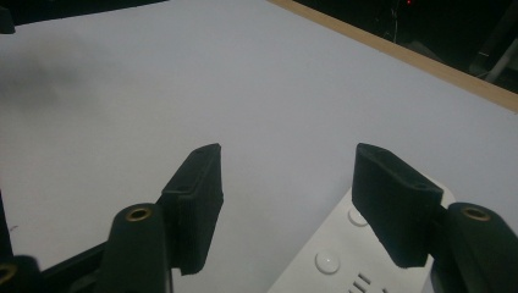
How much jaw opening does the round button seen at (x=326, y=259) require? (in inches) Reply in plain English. Roughly 0.6 in.
